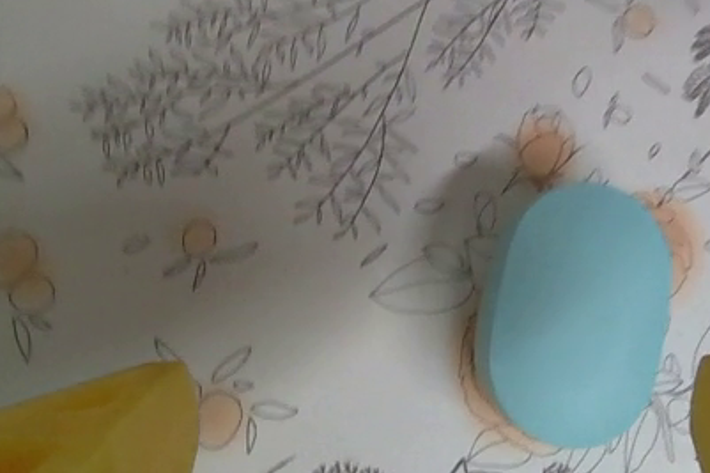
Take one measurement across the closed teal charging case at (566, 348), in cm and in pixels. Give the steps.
Actual size ≈ 5.9 cm
Endpoints: (544, 444), (604, 185)
Size in the image = √((604 - 544)² + (444 - 185)²) = 266 px
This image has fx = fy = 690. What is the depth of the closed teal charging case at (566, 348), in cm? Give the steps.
Distance = focal length · actual size / size in the image = 690 · 5.9 / 266 = 15.3 cm
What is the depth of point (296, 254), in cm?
17.1
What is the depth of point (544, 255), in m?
0.154
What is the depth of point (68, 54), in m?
0.172
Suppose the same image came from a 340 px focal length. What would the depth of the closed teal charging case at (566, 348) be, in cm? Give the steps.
Distance = focal length · actual size / size in the image = 340 · 5.9 / 266 = 7.5 cm
